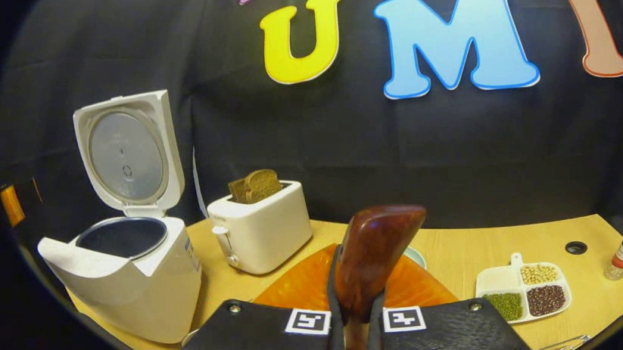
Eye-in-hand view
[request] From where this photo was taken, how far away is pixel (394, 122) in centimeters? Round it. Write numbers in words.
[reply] fifty-one centimetres
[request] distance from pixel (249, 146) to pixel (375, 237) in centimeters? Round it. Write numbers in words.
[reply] seventy-seven centimetres
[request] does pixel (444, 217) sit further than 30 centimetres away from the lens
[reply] yes
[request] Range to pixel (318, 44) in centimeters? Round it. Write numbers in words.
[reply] fifty-seven centimetres
